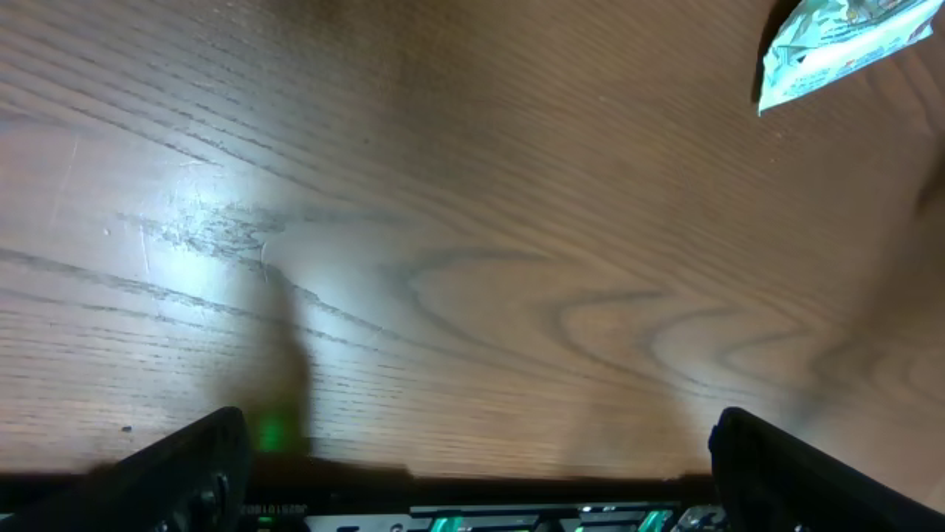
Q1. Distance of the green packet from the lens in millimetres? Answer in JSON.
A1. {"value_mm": 278}

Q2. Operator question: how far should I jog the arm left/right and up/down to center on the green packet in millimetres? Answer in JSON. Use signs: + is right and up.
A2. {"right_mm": 213, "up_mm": 72}

